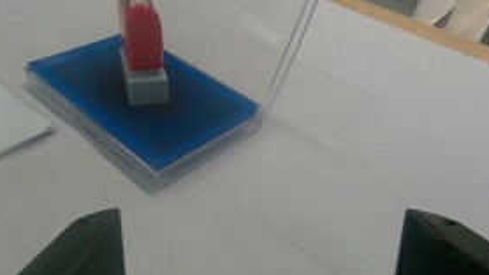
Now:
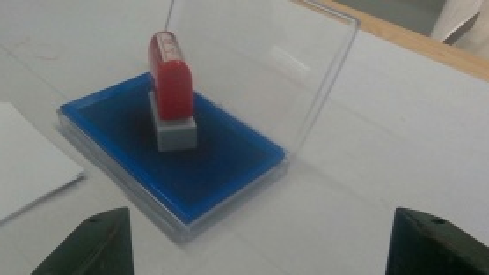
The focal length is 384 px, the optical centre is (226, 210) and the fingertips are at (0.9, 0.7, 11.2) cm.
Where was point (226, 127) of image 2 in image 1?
[197, 83]
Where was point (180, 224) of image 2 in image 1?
[151, 174]
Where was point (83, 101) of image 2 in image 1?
[52, 59]
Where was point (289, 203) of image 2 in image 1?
[262, 156]
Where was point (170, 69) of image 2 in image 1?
[139, 14]
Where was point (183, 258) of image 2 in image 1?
[154, 206]
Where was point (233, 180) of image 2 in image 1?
[204, 131]
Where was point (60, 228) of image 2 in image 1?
[26, 179]
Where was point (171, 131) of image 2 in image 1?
[142, 83]
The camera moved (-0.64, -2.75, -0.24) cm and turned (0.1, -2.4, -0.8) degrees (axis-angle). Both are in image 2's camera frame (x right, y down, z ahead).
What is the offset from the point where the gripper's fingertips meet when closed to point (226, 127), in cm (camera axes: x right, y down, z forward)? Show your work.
Same point in image 1: (197, 83)
Lens distortion: small
With the camera's turn undone = (197, 83) rotated by (-0.1, 2.4, 0.8) degrees = (215, 84)
Disparity in y = 84 - 127 = -43 px
Pixels from centre = 84 - 210 = -126 px
Depth = (focal length · move down - pixels from centre · move ahead) / disparity = (384 · (-2.75) - (-126) · (-0.24)) / (-43) = (-1056 - 30.24) / (-43) = -1086.24 / (-43) = 25.3 cm
Right of the camera = (x - centre x) · depth / focal length = (226 - 226) · 25.3 / 384 = 0.0 cm
Down from the camera = (y - centre y) · depth / focal length = (127 - 210) · 25.3 / 384 = -5.5 cm
From the fingertips = (right, down, depth) - fingertips = (0.0, -5.5, 25.3) - (0.9, 0.7, 11.2) = (-0.9, -6.2, 14.1) cm
Is that point where the fingertips would close? no
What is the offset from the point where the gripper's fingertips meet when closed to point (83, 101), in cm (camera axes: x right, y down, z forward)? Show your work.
Same point in image 1: (52, 59)
Lens distortion: small
With the camera's turn undone = (52, 59) rotated by (-0.1, 2.4, 0.8) degrees = (73, 60)
Disparity in y = 60 - 101 = -41 px
Pixels from centre = 60 - 210 = -150 px
Depth = (focal length · move down - pixels from centre · move ahead) / disparity = (384 · (-2.75) - (-150) · (-0.24)) / (-41) = (-1056 - 36) / (-41) = -1092 / (-41) = 26.6 cm
Right of the camera = (x - centre x) · depth / focal length = (83 - 226) · 26.6 / 384 = -9.9 cm
Down from the camera = (y - centre y) · depth / focal length = (101 - 210) · 26.6 / 384 = -7.6 cm
From the fingertips = (right, down, depth) - fingertips = (-9.9, -7.6, 26.6) - (0.9, 0.7, 11.2) = (-10.8, -8.3, 15.4) cm
Is that point where the fingertips would close? no
